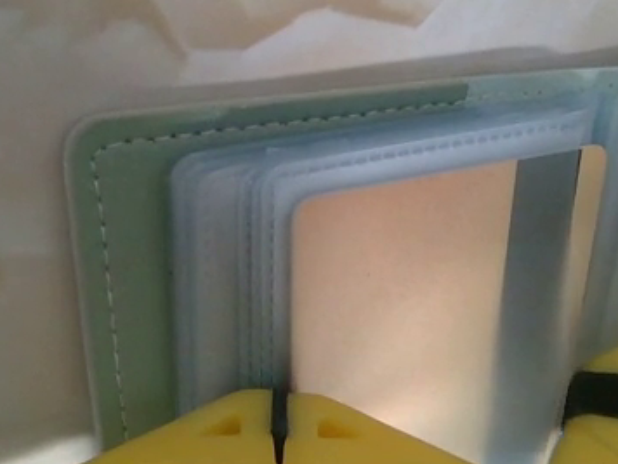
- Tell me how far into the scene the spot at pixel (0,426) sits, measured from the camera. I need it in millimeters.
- 90 millimeters
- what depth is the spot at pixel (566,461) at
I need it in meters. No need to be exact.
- 0.11 meters
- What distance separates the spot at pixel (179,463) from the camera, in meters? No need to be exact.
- 0.07 meters
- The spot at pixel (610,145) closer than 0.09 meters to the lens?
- No
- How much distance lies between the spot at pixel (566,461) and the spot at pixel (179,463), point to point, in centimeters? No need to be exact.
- 7 centimeters
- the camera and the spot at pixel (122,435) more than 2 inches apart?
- Yes
